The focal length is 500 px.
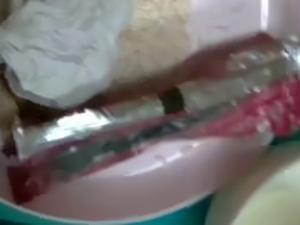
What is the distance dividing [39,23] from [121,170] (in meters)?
0.100

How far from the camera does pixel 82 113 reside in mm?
180

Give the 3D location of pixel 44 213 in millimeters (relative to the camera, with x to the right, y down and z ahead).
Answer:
(-48, 45, 226)

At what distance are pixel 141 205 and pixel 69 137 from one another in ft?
0.242

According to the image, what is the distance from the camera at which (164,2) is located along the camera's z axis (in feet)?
0.747

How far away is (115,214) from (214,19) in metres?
0.102

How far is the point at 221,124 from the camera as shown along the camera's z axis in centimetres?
20.7

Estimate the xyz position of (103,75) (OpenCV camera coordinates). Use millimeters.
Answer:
(-18, -14, 186)

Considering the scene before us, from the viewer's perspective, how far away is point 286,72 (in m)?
0.217

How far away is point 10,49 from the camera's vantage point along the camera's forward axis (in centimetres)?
16.3

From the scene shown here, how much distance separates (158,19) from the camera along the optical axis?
22.8 cm

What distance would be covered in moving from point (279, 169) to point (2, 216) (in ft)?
0.418

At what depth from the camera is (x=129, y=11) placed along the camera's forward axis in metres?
0.193

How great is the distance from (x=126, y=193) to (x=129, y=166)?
0.51 inches

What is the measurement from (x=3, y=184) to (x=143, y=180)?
6.6 centimetres

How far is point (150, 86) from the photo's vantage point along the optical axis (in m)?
0.235

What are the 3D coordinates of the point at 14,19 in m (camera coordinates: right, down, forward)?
(-0.046, -0.031, 0.162)

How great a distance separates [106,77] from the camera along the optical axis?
0.187 meters
